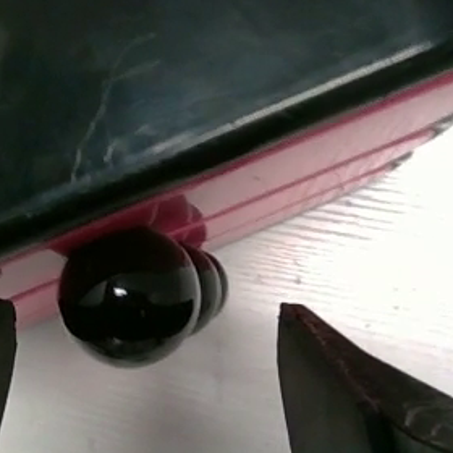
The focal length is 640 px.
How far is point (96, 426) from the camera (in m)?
0.290
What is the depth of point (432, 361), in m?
0.270
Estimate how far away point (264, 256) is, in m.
0.283
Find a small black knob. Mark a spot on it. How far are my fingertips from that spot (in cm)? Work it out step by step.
Where the fingertips would meet: at (143, 317), depth ≈ 14.9 cm
Small black knob: at (130, 287), depth ≈ 12.2 cm
Forward = object depth - fingertip depth = 12.2 - 14.9 = -2.7 cm
Right of the fingertips ≈ -0.1 cm
Down from the fingertips ≈ -0.9 cm
Straight-line distance = √(forward² + right² + down²) = √((-2.7)² + (-0.1)² + (-0.9)²) = 2.8 cm
